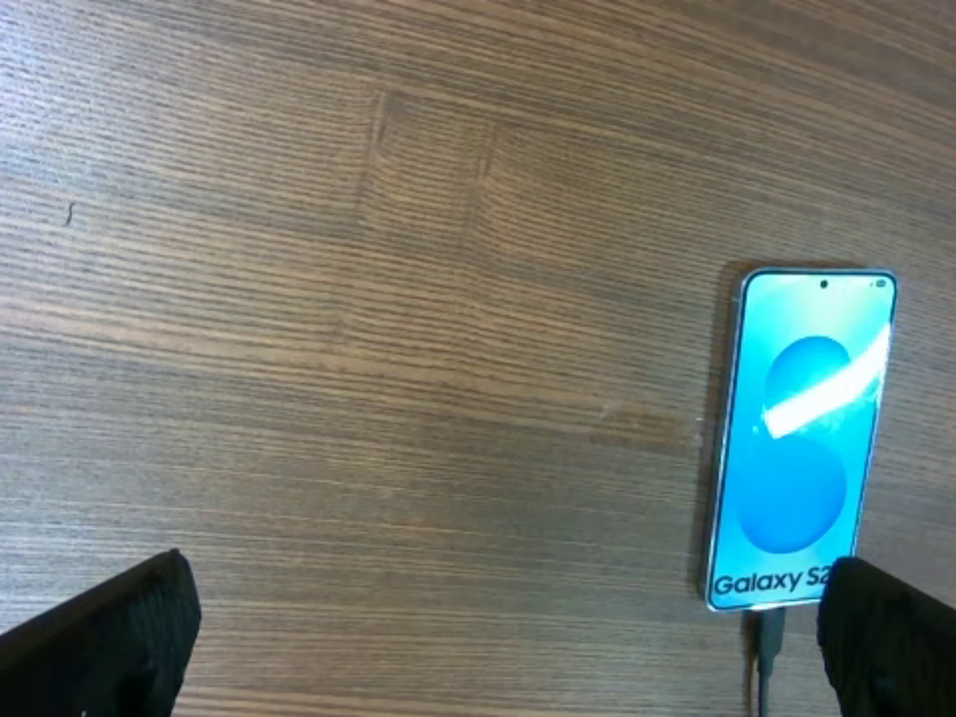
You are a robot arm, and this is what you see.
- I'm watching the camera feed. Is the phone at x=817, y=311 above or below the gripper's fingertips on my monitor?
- above
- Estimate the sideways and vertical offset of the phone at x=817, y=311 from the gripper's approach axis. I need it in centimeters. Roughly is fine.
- right: 12 cm, down: 2 cm
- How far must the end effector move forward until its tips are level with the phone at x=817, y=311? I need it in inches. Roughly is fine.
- 6 in
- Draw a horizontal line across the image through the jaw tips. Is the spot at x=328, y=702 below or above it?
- below
